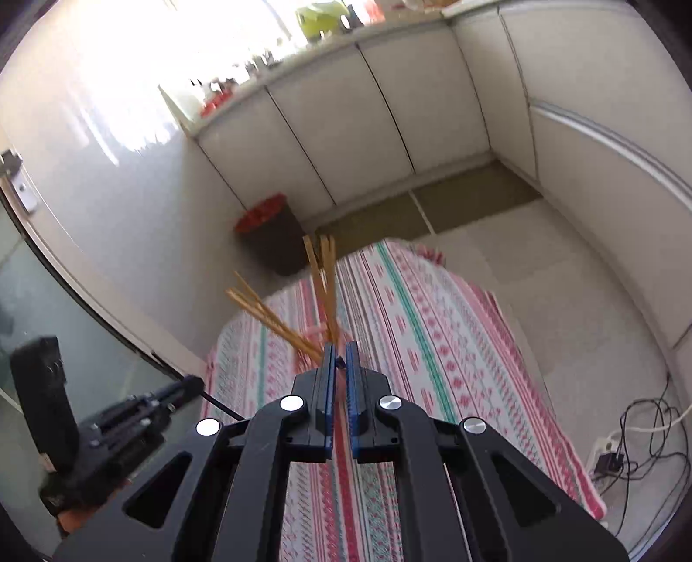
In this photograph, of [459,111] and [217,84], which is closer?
[459,111]

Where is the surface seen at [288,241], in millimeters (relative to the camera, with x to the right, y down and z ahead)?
(-237, -165, 1089)

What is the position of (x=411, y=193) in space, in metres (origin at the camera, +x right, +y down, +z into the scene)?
(0.313, -0.418, 1.218)

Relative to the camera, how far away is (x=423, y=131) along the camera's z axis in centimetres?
100.4

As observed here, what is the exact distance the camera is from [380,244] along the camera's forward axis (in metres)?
0.596

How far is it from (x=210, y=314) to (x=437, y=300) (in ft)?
2.388

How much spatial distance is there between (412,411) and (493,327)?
0.358 metres

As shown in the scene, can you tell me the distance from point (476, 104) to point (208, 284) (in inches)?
51.77

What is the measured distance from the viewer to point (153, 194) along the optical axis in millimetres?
699

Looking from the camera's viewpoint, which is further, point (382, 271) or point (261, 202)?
point (261, 202)

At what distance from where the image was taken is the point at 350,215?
51.60 inches

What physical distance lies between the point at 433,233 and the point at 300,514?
0.950 m

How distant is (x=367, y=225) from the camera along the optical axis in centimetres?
118.9

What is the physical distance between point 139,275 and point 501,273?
1051 mm

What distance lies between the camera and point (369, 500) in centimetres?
26.5

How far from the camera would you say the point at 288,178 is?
115.0 centimetres

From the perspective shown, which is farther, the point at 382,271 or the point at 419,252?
the point at 419,252

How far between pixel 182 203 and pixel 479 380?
1027 mm

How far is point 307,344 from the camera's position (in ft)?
1.240

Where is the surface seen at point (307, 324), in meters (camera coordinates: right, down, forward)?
(-0.078, 0.089, 0.540)

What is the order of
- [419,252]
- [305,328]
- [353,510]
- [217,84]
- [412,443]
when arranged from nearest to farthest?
[412,443]
[353,510]
[305,328]
[419,252]
[217,84]

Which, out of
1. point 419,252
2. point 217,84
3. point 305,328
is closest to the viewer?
point 305,328

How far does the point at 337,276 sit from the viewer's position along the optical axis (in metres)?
0.585
